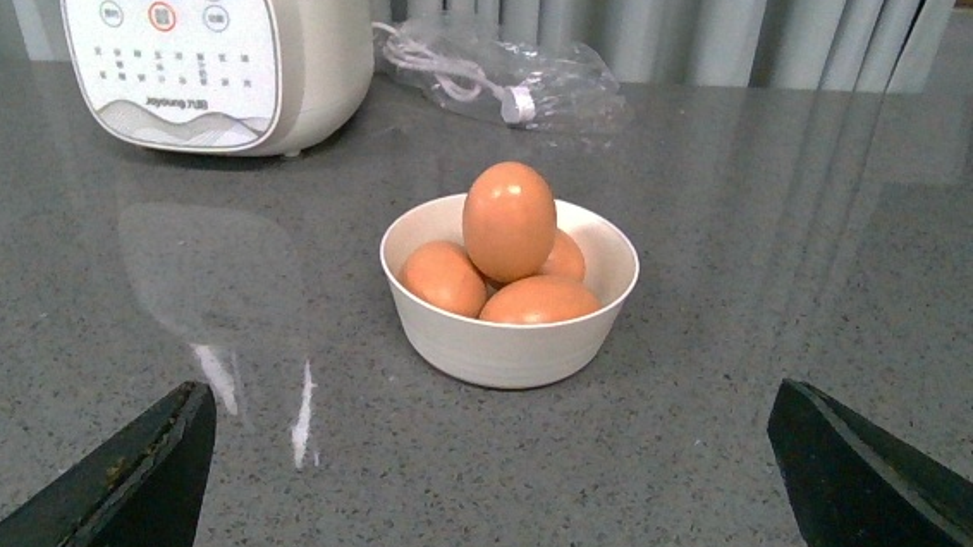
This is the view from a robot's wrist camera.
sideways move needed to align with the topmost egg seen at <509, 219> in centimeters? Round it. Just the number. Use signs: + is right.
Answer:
+3
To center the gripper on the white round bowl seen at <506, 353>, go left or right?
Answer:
right
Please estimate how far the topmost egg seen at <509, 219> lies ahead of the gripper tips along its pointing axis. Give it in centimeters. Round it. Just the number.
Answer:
19
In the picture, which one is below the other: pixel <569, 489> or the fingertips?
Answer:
pixel <569, 489>
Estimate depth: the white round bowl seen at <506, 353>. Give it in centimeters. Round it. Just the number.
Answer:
28
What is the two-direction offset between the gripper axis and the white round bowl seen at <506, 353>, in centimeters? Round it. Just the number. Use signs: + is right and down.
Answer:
[+3, +11]
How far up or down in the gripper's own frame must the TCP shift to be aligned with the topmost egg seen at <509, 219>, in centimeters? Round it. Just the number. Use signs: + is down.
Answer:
+7
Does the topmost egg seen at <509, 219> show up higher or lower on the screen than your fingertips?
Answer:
higher
